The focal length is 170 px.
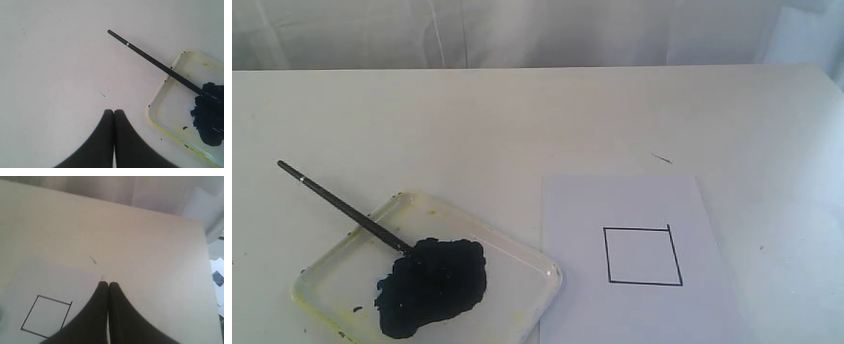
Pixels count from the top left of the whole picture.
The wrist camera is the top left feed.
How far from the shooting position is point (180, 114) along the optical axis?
362 mm

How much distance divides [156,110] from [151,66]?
9.8 centimetres

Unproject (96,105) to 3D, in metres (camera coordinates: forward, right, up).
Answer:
(0.376, -0.033, -0.064)

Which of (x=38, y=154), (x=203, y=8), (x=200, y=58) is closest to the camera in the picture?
(x=38, y=154)

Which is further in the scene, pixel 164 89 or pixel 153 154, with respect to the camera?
pixel 164 89

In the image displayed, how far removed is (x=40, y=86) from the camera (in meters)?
0.396

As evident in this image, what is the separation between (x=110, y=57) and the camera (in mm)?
407

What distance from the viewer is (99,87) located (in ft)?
1.269

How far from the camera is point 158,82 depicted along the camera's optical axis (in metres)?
0.383

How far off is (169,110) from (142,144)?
31.2cm

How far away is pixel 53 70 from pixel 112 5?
226 mm

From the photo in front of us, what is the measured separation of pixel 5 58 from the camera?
1.382ft

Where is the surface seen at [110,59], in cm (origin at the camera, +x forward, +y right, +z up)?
(40.5, -0.2, 3.8)

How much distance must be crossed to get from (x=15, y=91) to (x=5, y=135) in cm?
9.5

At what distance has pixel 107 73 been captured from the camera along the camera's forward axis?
0.396 metres

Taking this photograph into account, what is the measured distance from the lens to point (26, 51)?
42.3 cm

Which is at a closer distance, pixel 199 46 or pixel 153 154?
pixel 153 154
